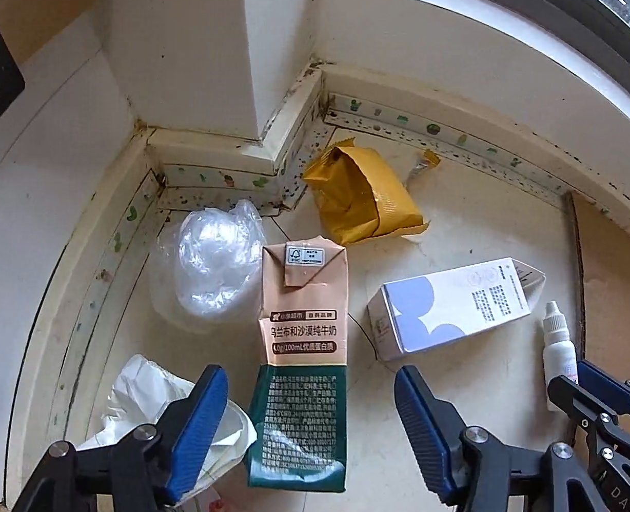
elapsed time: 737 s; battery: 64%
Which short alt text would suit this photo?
Packaging and crumpled wrappers lie in a corner in front of black and blue gripper fingers.

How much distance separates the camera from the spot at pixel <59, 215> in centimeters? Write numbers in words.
thirteen centimetres

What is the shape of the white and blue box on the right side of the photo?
It is a long rectangular box.

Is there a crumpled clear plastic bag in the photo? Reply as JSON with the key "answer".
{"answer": "yes"}

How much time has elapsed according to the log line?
737 s

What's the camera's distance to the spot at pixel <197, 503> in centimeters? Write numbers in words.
twelve centimetres

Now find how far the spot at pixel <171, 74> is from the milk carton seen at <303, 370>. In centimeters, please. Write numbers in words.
sixteen centimetres

